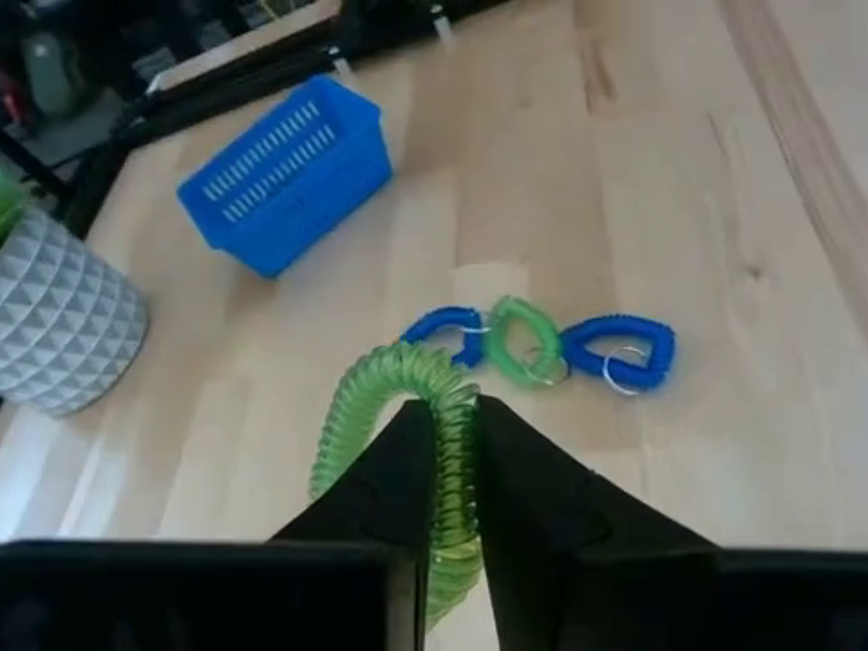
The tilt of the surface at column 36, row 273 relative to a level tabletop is 87°.
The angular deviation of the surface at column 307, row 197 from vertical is 7°.
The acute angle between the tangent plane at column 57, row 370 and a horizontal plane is 90°.
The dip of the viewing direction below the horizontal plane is 49°.
